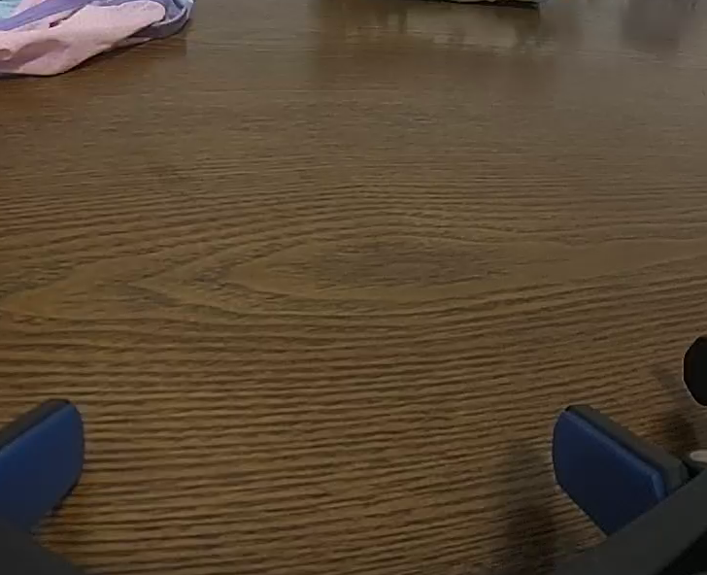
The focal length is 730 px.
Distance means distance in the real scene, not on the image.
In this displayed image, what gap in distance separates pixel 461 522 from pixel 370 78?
0.838ft

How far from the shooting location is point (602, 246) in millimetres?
251

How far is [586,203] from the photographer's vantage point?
0.907 ft

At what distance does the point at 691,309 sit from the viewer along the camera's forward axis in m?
0.23

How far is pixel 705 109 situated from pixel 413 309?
291mm

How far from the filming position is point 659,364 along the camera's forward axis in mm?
203

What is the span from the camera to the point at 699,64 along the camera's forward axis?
0.47 meters

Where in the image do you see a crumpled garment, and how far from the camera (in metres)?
[50,9], 0.341 metres

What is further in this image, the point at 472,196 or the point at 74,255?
the point at 472,196

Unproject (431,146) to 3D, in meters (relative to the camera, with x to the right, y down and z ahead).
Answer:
(0.033, -0.059, 0.300)

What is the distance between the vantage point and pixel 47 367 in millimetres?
174

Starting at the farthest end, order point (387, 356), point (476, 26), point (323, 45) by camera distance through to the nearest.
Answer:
point (476, 26) > point (323, 45) > point (387, 356)

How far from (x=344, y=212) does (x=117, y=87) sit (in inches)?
5.54

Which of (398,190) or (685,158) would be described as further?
(685,158)

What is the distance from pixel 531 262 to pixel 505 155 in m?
0.08

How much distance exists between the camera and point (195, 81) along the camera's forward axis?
0.33 meters

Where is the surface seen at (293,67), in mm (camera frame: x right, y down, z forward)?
(-30, -112, 358)

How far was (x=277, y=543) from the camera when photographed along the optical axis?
14.4 centimetres
